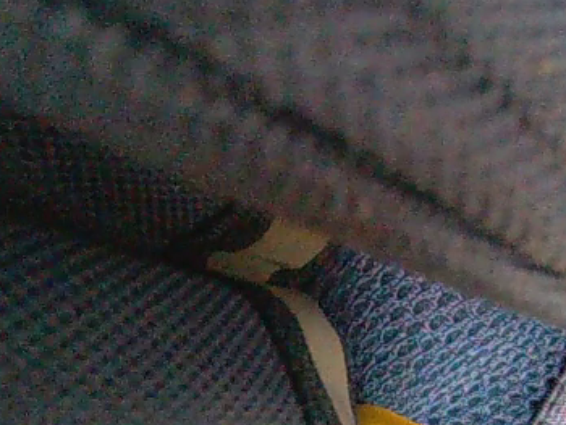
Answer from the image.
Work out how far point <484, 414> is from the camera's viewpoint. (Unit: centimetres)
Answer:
Roughly 13.5 centimetres.
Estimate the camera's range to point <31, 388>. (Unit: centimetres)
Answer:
Roughly 6.0 centimetres.
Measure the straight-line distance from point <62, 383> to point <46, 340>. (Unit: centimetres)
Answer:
Roughly 0.5 centimetres.
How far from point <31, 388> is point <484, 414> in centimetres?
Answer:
Roughly 10.4 centimetres.
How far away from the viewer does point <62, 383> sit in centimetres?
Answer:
Roughly 6.2 centimetres.
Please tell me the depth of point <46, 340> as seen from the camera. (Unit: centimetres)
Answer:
Roughly 6.3 centimetres.
